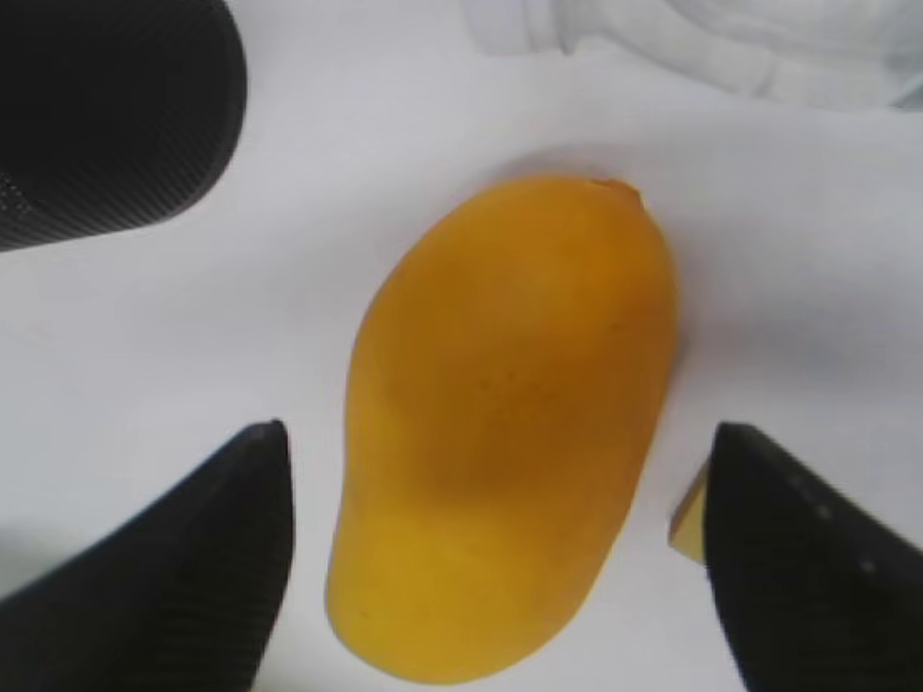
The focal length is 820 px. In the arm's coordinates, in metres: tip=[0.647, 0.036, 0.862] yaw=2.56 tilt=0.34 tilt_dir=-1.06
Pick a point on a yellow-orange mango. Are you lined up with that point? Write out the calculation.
Yellow-orange mango: pixel (516, 346)
Where the gripper would land: (541, 405)
Error right in the picture ~ -0.004 m
Error up in the picture ~ 0.010 m
Picture right, in the arm's axes = (cos(yaw), sin(yaw)) = (cos(2.56), sin(2.56)) = (-0.836, 0.549)
Picture up, in the arm's axes = (-sin(yaw), cos(yaw)) = (-0.549, -0.836)
Move = error right * picture right + error up * picture up = -0.004 * (-0.836, 0.549) + 0.010 * (-0.549, -0.836) = (-0.002, -0.011) m
Goal = tip + move = (0.647, 0.036) + (-0.002, -0.011) = (0.645, 0.025) m
Length of the move = sqrt((-0.002)**2 + (-0.011)**2) = 0.011 m
Lined up (within 0.02 m)? 0.011 < 0.02, so yes
